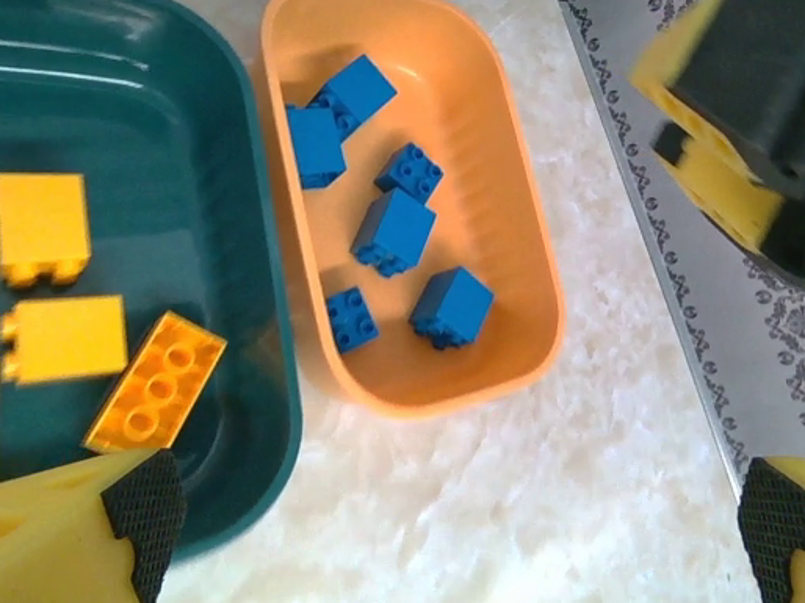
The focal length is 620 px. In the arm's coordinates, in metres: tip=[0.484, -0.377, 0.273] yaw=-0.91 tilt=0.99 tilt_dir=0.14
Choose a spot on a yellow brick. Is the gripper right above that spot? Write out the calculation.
Yellow brick: at (68, 339)
Going straight down, the gripper lands at: (130, 482)
Error right in the image ≈ -0.040 m
Error up in the image ≈ 0.056 m
Image right, in the arm's axes = (cos(yaw), sin(yaw)) = (cos(-0.91), sin(-0.91)) = (0.614, -0.790)
Image up, in the arm's axes = (-sin(yaw), cos(yaw)) = (0.790, 0.614)
Move = error right × image right + error up × image up = -0.040 × (0.614, -0.790) + 0.056 × (0.790, 0.614) = (0.020, 0.066) m
Goal = tip + move = (0.484, -0.377) + (0.020, 0.066) = (0.504, -0.311) m
Distance to move = √(0.020² + 0.066²) = 0.069 m
Lined up (within 0.02 m)? 0.069 ≥ 0.02, so no
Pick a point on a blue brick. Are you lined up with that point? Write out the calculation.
Blue brick: at (395, 231)
Going straight down, the gripper lands at: (130, 482)
Error right in the image ≈ 0.110 m
Error up in the image ≈ 0.141 m
Image right, in the arm's axes = (cos(yaw), sin(yaw)) = (cos(-0.91), sin(-0.91)) = (0.614, -0.790)
Image up, in the arm's axes = (-sin(yaw), cos(yaw)) = (0.790, 0.614)
Move = error right × image right + error up × image up = 0.110 × (0.614, -0.790) + 0.141 × (0.790, 0.614) = (0.179, 0.000) m
Goal = tip + move = (0.484, -0.377) + (0.179, 0.000) = (0.663, -0.377) m
Distance to move = √(0.179² + 0.000²) = 0.179 m
Lined up (within 0.02 m)? 0.179 ≥ 0.02, so no
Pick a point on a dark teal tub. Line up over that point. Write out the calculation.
Dark teal tub: at (99, 80)
Going straight down, the gripper lands at: (130, 482)
Error right in the image ≈ -0.050 m
Error up in the image ≈ 0.193 m
Image right, in the arm's axes = (cos(yaw), sin(yaw)) = (cos(-0.91), sin(-0.91)) = (0.614, -0.790)
Image up, in the arm's axes = (-sin(yaw), cos(yaw)) = (0.790, 0.614)
Move = error right × image right + error up × image up = -0.050 × (0.614, -0.790) + 0.193 × (0.790, 0.614) = (0.122, 0.158) m
Goal = tip + move = (0.484, -0.377) + (0.122, 0.158) = (0.606, -0.219) m
Distance to move = √(0.122² + 0.158²) = 0.200 m
Lined up before moving (within 0.02 m)? 0.200 ≥ 0.02, so no
